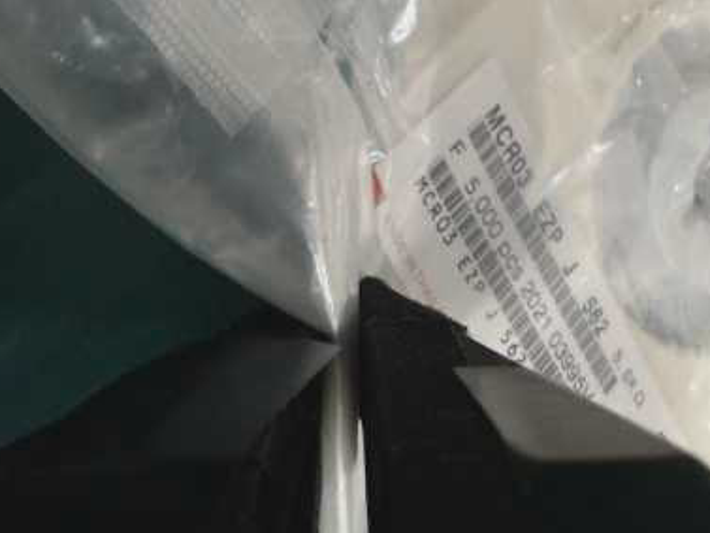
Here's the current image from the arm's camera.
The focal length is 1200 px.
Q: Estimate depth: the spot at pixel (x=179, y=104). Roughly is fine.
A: about 0.14 m
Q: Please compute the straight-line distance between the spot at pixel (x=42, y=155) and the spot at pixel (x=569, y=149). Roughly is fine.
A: about 0.08 m
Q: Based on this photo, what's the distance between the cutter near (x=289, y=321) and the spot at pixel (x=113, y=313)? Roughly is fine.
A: no cutter visible
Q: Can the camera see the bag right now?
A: yes
